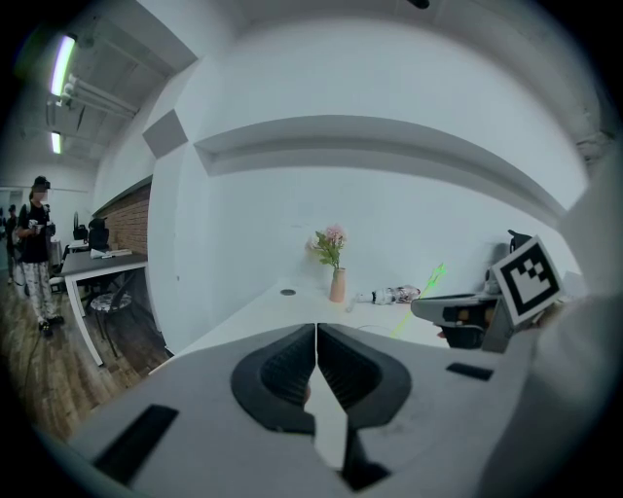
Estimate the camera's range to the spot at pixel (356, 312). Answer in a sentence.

In this image, the depth of the spot at pixel (356, 312) is roughly 0.471 m.

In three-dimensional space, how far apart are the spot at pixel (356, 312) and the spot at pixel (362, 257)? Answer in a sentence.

Measured point to point, the spot at pixel (356, 312) and the spot at pixel (362, 257) are 0.247 m apart.

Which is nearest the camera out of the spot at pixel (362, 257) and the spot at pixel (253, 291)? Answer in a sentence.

Of the two, the spot at pixel (362, 257) and the spot at pixel (253, 291), the one nearest the camera is the spot at pixel (362, 257).

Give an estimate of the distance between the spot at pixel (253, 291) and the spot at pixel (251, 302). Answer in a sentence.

The vector from the spot at pixel (253, 291) to the spot at pixel (251, 302) has a length of 0.257 m.

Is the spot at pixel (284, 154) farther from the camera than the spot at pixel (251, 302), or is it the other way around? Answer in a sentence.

Ranking the spot at pixel (284, 154) and the spot at pixel (251, 302) by depth, the farther comes out as the spot at pixel (284, 154).

